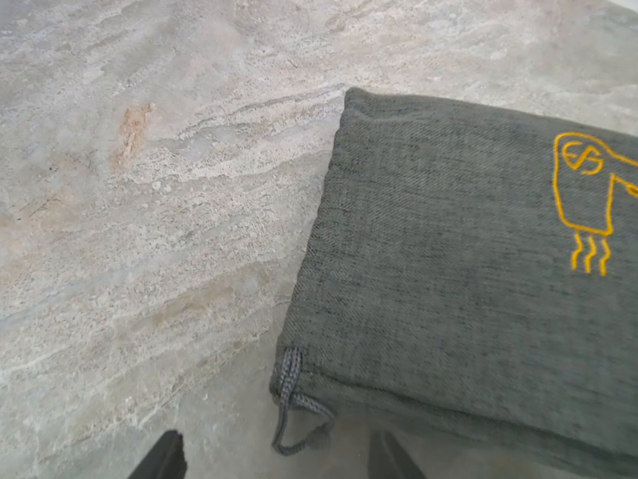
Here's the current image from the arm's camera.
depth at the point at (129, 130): 21.5 centimeters
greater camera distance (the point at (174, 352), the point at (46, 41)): the point at (46, 41)
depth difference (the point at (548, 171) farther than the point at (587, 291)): 3.0 centimeters
